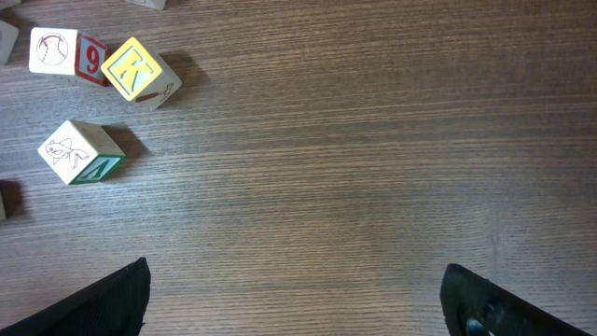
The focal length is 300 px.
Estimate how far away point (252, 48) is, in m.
0.21
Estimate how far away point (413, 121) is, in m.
0.21
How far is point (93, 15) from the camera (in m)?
0.22
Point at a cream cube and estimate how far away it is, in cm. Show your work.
Location: (67, 54)
Edge pixels: (67, 80), (70, 29)
Size in pixels = sqrt((70 - 67)^2 + (80 - 29)^2) = 51 px
Physical size: about 3.2 cm
Depth = focal length * physical size / size in pixels = 300 * 3.2 / 51 = 18.8 cm
